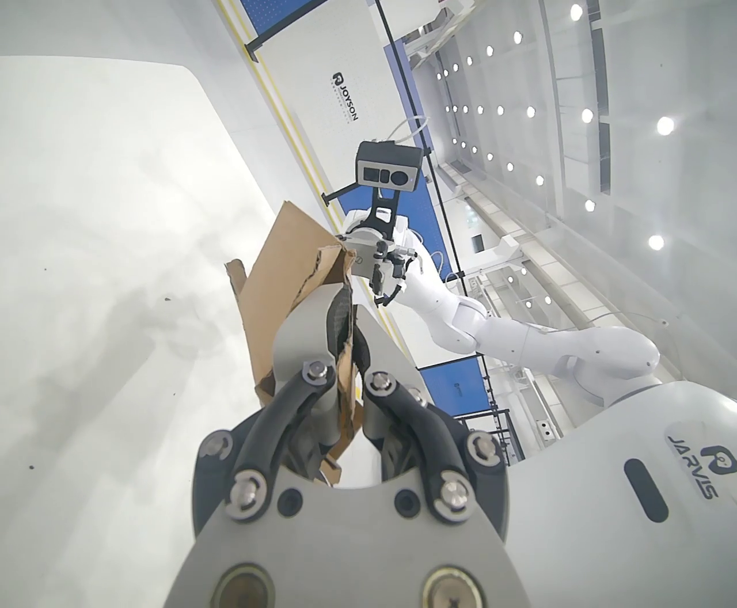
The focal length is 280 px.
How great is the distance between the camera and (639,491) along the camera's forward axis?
0.273 m

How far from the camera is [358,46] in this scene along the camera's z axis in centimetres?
212.4

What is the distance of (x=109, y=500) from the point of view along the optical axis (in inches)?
7.76

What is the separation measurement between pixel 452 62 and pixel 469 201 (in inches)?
115.41

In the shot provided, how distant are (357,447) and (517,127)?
639.2 centimetres

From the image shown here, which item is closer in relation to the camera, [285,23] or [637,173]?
[285,23]

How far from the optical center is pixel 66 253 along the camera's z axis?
0.221m

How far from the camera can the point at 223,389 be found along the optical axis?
342mm

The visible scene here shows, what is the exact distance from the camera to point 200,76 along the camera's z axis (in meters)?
1.506

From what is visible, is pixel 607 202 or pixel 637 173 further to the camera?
pixel 607 202

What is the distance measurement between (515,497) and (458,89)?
780.1cm

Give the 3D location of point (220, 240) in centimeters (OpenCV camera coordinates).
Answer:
(-20.1, -10.4, 41.6)

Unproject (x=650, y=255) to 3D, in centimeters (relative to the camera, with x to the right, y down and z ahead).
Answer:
(424.7, -75.8, 362.2)

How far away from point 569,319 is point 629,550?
5.996 metres

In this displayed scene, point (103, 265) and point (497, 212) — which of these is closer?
point (103, 265)

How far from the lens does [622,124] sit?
3.268 meters

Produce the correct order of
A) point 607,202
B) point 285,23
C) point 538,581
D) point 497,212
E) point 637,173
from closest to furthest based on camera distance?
point 538,581 < point 285,23 < point 637,173 < point 607,202 < point 497,212

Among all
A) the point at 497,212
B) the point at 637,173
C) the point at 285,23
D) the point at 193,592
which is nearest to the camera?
the point at 193,592

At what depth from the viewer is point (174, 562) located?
22.3cm

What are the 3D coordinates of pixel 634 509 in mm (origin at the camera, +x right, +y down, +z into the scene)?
(312, 220, 268)

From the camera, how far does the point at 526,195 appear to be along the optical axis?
5.744 metres

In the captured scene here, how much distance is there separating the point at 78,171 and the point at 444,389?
413.6 cm

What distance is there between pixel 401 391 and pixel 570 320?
628.9cm
